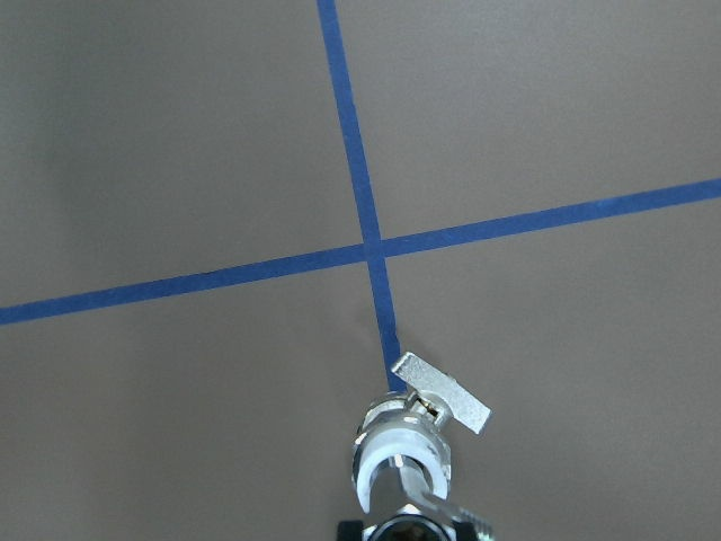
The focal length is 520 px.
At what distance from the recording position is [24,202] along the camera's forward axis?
0.31 m

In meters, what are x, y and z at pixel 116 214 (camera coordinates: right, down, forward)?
(-0.143, -0.032, 0.303)

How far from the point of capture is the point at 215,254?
298mm

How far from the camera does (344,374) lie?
0.29 metres

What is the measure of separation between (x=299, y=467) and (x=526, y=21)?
27.7 centimetres

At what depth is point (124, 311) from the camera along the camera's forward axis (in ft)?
0.99

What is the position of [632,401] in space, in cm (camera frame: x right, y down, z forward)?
(14.5, 7.1, 27.6)

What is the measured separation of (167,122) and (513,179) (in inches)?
7.87

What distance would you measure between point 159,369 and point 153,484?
66 millimetres

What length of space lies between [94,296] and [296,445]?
0.15m

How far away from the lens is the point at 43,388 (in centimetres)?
30.5

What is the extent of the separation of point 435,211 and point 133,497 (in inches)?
9.36

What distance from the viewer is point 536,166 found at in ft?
0.93

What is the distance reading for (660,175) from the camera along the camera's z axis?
10.93 inches

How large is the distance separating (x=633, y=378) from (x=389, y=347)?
13.1 cm

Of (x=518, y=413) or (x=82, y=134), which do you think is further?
(x=82, y=134)

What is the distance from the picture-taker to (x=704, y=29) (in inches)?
10.90

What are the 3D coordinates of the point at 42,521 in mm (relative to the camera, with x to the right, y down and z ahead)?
(-187, 148, 303)

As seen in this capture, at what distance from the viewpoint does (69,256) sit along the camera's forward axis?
0.30m

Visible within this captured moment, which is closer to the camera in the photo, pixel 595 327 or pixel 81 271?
pixel 595 327

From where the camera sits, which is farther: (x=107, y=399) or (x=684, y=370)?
(x=107, y=399)
